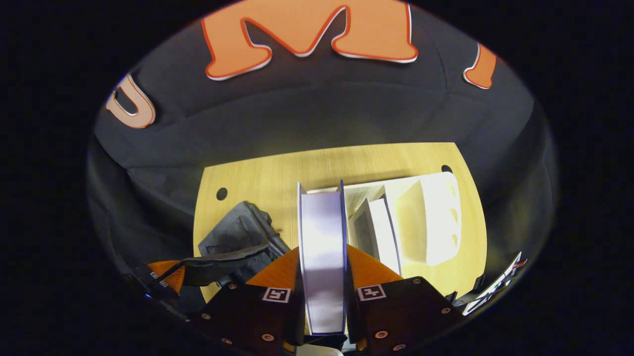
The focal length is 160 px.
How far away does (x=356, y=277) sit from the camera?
0.08 m

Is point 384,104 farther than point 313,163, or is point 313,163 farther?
point 313,163

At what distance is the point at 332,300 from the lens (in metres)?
0.09

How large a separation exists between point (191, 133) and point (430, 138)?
2.745ft

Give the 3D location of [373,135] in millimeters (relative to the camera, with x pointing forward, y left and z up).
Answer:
(472, -180, 173)

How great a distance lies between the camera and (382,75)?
220mm

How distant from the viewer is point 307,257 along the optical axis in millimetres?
103

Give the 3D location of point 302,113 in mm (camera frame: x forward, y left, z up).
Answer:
(347, 37, 187)

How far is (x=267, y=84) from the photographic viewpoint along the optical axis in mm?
235

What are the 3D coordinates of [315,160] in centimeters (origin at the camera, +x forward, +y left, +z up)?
(54.8, 0.8, 8.6)

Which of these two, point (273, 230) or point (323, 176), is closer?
point (273, 230)

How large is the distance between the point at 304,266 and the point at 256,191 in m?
0.47

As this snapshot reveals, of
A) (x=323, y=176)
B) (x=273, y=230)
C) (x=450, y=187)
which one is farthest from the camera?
(x=323, y=176)

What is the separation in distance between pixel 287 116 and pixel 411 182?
1.098ft

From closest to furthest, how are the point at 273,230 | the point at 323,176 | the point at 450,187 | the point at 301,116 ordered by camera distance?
the point at 450,187, the point at 301,116, the point at 273,230, the point at 323,176

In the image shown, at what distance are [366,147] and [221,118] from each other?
0.48 metres

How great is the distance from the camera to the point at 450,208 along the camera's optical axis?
0.26 m

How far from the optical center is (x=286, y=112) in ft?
1.10

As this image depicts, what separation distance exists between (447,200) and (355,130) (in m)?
0.33

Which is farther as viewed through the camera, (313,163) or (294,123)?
(313,163)

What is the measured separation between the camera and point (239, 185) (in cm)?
54.3

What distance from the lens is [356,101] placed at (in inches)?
12.04

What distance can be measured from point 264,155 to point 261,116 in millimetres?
248
